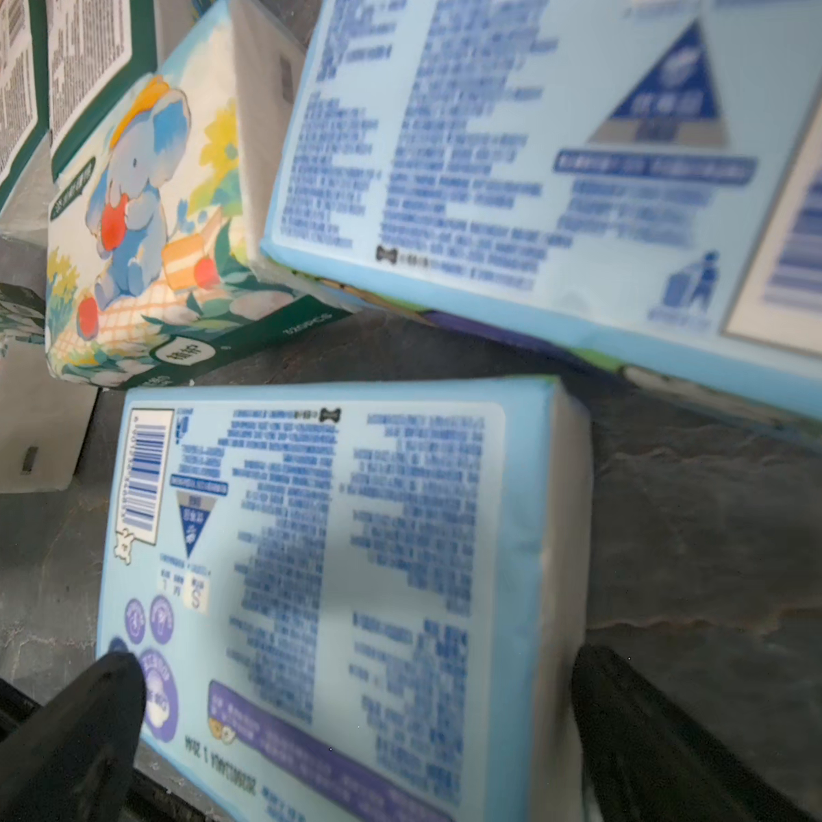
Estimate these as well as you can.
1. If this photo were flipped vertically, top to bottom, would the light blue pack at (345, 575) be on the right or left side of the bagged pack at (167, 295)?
Right
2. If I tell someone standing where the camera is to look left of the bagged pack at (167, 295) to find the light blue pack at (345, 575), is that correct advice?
No
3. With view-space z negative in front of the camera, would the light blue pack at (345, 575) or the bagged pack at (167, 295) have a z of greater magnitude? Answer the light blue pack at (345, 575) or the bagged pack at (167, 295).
The bagged pack
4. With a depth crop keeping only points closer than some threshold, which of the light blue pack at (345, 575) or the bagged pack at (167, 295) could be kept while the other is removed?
The light blue pack
